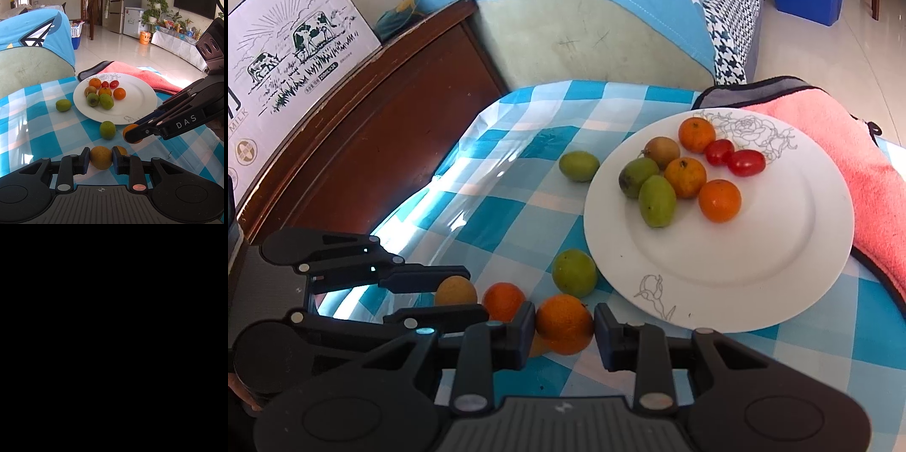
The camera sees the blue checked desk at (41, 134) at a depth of 9 inches.
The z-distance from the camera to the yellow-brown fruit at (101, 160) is 5 inches.
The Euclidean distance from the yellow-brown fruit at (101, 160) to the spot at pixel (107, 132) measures 3 inches.
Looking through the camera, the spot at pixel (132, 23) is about 91 inches away.
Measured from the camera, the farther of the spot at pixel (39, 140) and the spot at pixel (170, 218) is the spot at pixel (39, 140).
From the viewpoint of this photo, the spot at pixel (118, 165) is 4 inches away.
